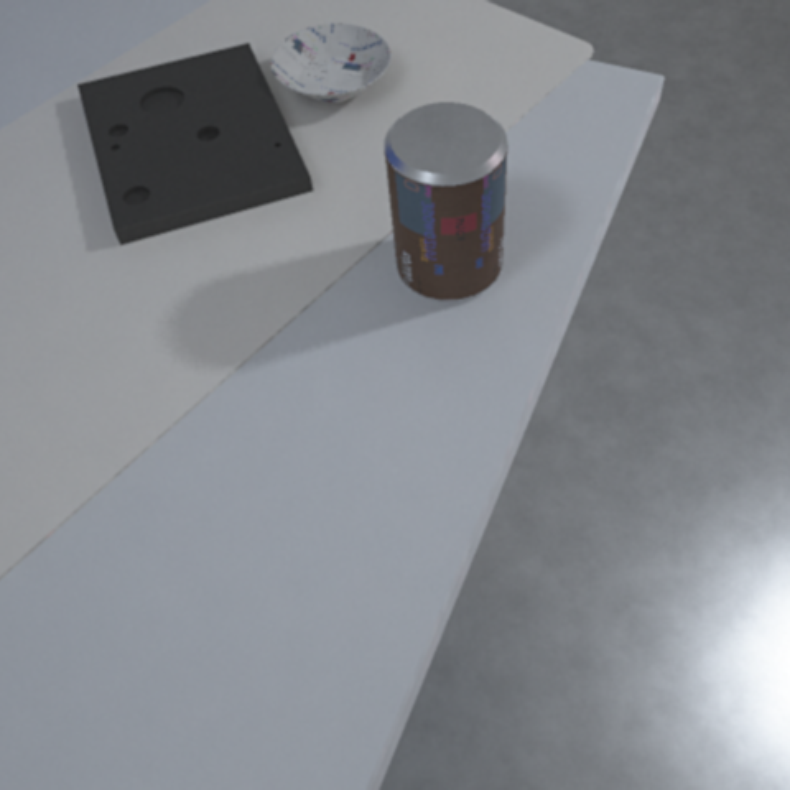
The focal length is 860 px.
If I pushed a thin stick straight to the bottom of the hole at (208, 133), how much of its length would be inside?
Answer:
Roughly 0.7 cm.
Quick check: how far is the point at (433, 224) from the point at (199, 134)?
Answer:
Roughly 25.5 cm.
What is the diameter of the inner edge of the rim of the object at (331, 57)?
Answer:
Roughly 9.5 cm.
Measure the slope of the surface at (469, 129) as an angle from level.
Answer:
Roughly 0°.
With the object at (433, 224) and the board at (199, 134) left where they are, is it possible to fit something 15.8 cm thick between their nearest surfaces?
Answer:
No.
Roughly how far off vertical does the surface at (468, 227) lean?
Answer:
Roughly 0°.
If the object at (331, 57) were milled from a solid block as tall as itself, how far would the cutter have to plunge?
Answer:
Roughly 1.8 cm.
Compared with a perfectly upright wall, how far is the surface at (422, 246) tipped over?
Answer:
Roughly 0°.
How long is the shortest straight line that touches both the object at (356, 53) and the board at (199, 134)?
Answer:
Roughly 1.1 cm.
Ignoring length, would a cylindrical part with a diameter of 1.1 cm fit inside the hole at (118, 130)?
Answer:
Yes.
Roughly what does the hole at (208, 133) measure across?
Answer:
Roughly 1.8 cm.
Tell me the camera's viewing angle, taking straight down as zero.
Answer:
Roughly 35°.
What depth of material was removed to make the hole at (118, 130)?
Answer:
Roughly 0.5 cm.
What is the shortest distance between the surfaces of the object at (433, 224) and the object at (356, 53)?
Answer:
Roughly 14.0 cm.
